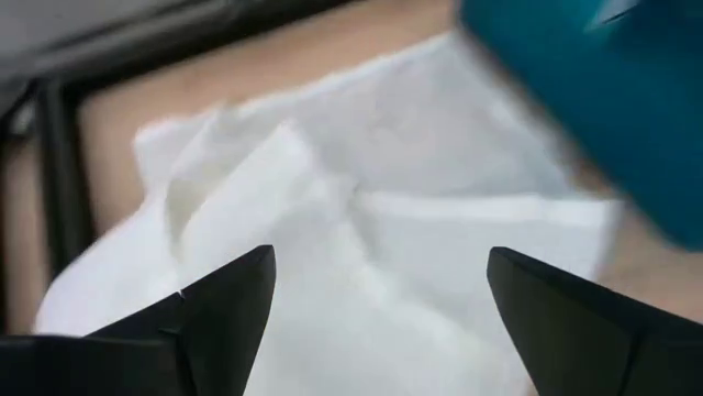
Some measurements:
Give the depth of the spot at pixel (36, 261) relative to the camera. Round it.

0.20 m

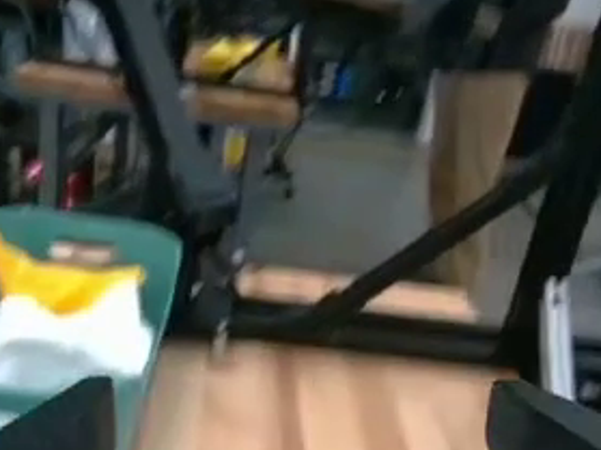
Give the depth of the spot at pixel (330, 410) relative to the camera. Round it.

0.62 m

